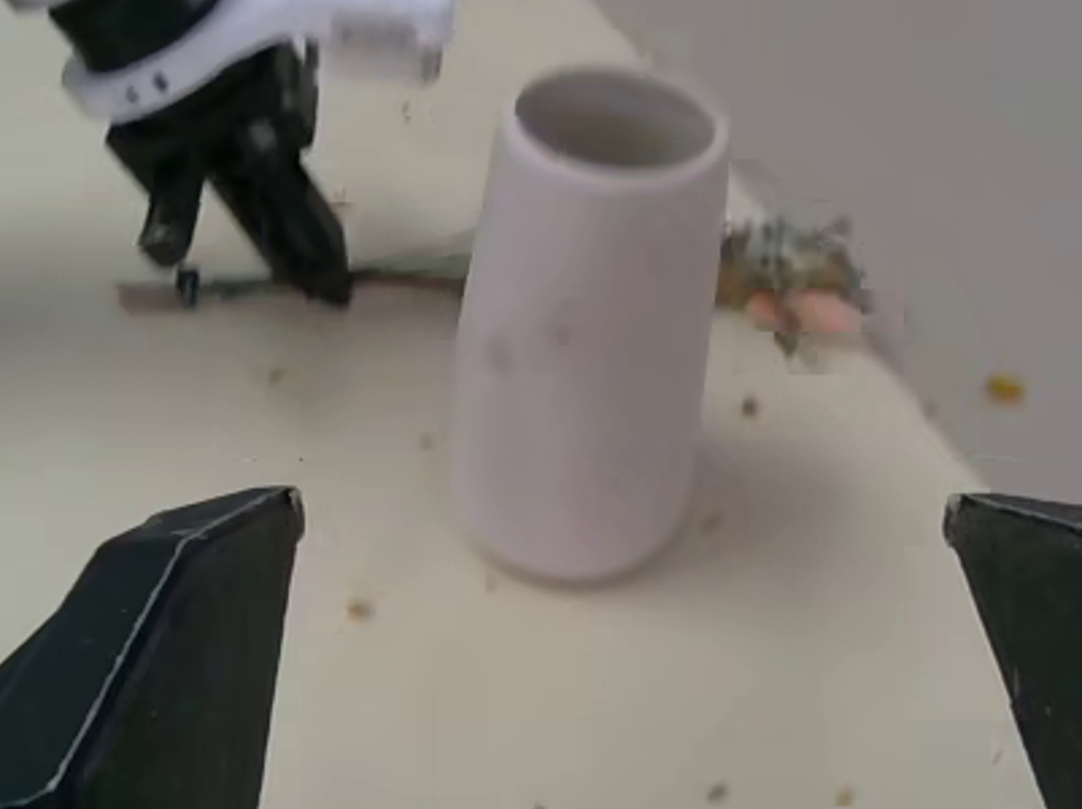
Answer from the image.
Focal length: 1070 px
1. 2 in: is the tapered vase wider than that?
Yes
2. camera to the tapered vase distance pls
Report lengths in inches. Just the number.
10.5
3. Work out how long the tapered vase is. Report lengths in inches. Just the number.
5.8
